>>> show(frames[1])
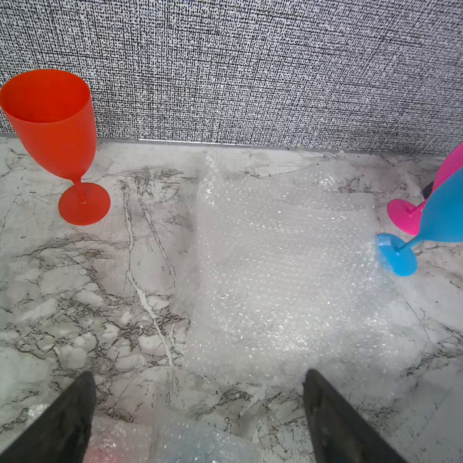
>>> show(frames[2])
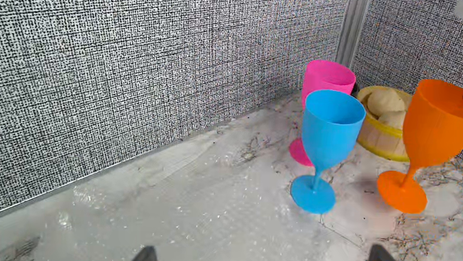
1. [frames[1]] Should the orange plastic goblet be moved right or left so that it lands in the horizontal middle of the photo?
right
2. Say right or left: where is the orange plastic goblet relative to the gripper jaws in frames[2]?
right
